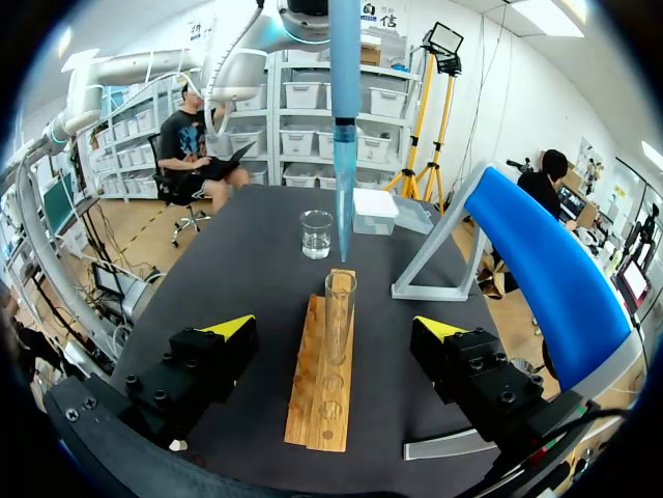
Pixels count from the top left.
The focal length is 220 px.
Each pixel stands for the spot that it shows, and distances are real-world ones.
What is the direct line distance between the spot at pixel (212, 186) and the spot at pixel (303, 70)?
~1.406 m
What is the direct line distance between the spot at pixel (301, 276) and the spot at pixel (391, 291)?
~0.172 m
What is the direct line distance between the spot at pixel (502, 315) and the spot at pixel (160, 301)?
~1.869 m
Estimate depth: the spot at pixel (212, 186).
~1.259 m
